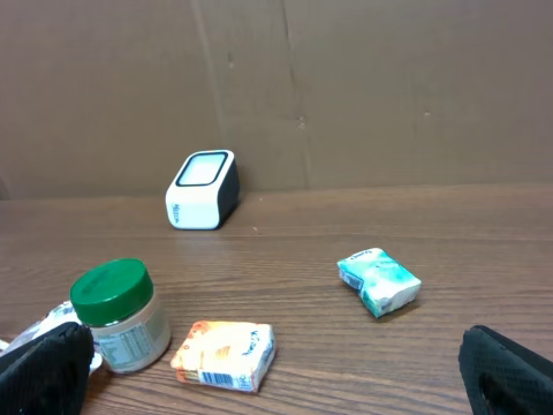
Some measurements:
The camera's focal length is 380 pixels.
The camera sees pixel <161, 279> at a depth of 0.47 meters.
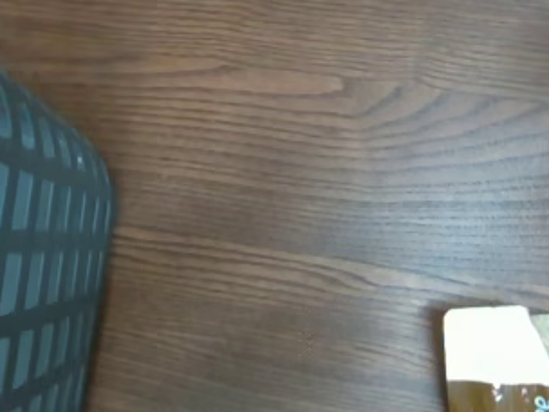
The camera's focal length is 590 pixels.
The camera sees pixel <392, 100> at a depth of 0.40 meters.
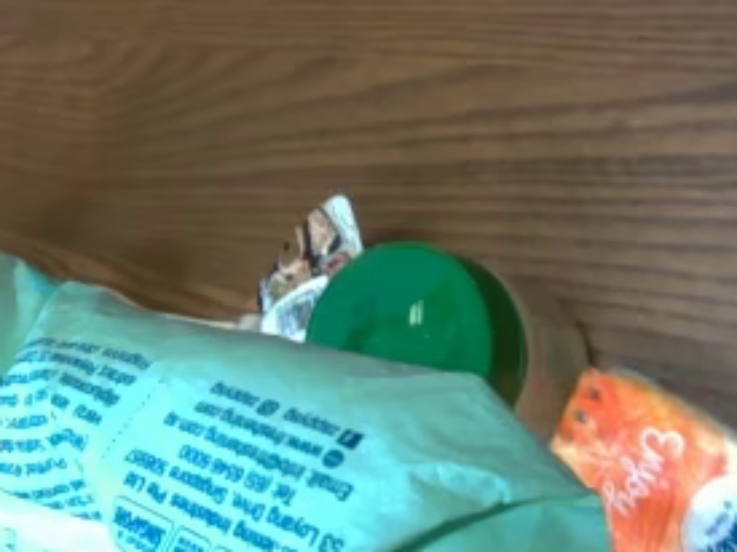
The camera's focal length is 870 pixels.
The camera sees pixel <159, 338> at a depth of 0.10 meters.
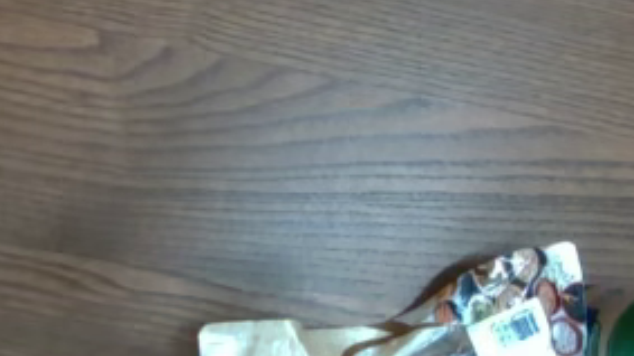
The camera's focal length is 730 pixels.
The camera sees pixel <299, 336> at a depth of 0.35 meters.
